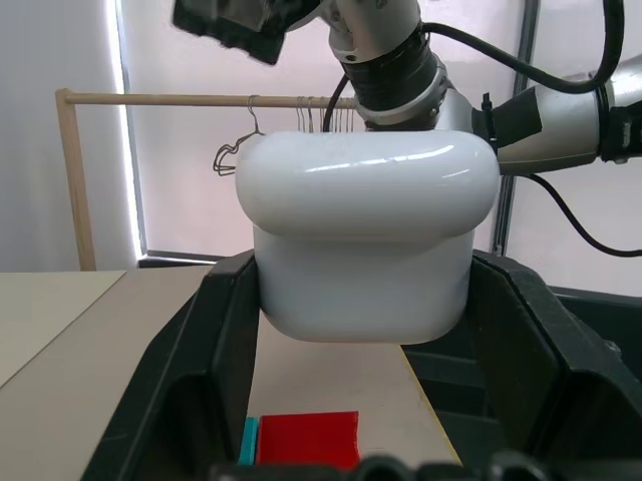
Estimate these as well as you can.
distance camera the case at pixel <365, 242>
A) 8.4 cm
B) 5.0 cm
A) 8.4 cm
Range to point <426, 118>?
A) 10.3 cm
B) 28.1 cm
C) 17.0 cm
B) 28.1 cm
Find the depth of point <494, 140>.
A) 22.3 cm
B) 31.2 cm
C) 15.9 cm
B) 31.2 cm
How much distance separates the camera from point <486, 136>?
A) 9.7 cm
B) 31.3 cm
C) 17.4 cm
B) 31.3 cm
